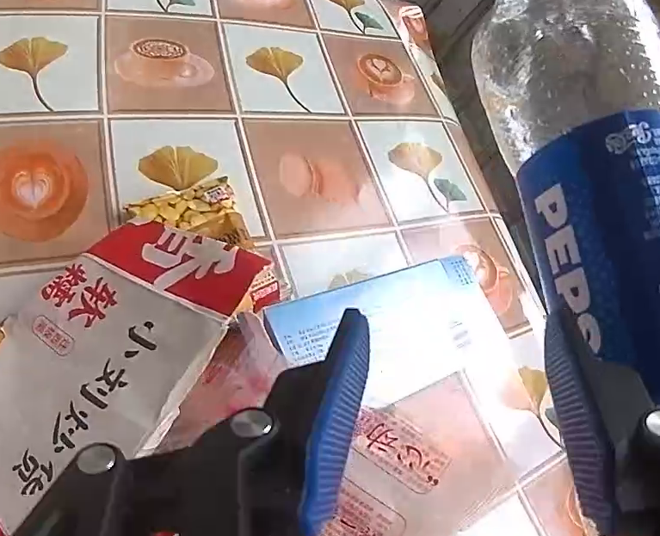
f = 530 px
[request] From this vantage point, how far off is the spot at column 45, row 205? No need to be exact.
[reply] 27 cm
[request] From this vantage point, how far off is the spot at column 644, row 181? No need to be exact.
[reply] 12 cm
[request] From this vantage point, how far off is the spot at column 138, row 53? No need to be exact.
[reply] 34 cm
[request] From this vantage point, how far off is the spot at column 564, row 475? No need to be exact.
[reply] 33 cm
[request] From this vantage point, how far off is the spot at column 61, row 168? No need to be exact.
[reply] 28 cm
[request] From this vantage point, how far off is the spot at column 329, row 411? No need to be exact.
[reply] 9 cm
